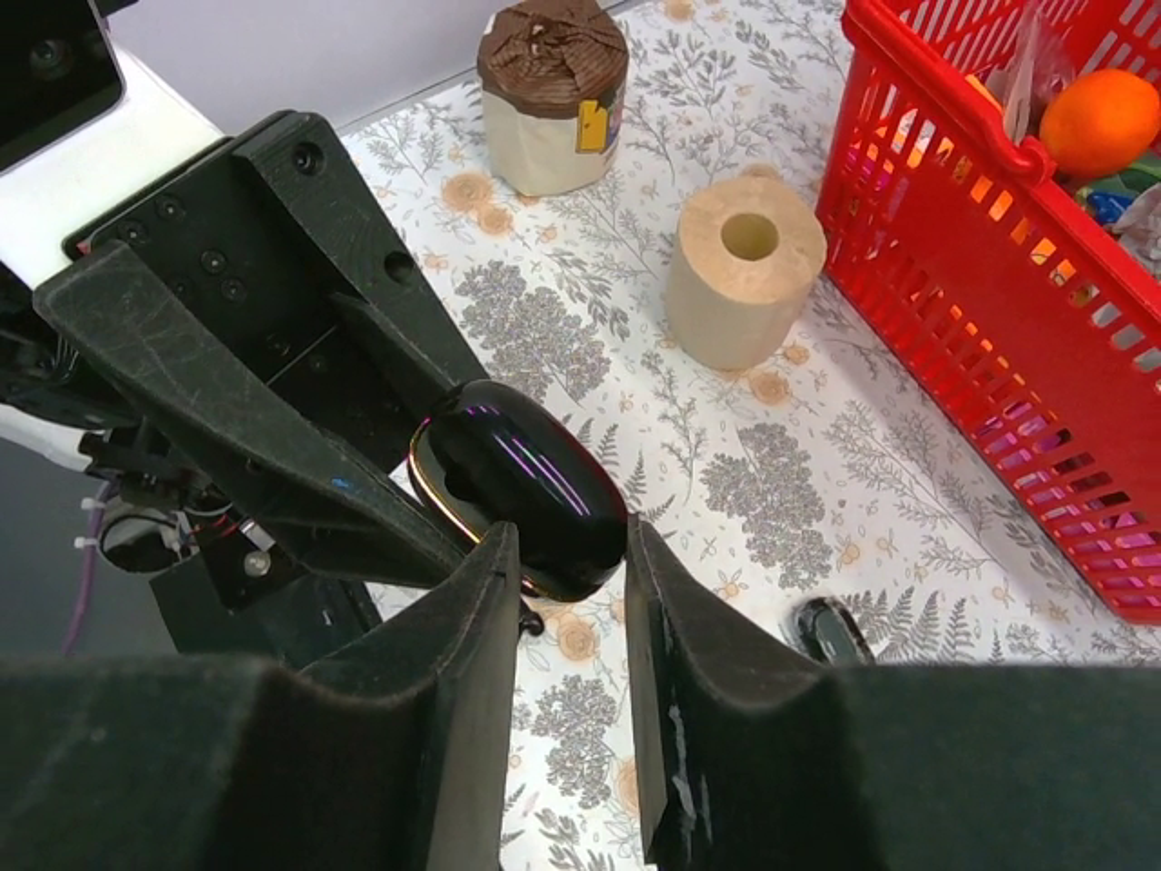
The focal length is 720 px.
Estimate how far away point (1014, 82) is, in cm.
51.8
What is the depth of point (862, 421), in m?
0.565
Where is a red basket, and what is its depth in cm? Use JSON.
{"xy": [1018, 313], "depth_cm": 42.7}
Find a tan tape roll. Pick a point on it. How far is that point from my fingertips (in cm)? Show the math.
Where the fingertips would meet: at (574, 535), depth: about 14.9 cm
Tan tape roll: at (751, 244), depth: about 51.5 cm
Forward = object depth - fingertip depth = 51.5 - 14.9 = 36.6 cm
Right of the fingertips: about 12.5 cm
Down from the fingertips: about -16.3 cm
Total distance = sqrt(forward^2 + right^2 + down^2) = sqrt(36.6^2 + 12.5^2 + (-16.3)^2) = 42.0 cm
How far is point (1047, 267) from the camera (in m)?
0.387
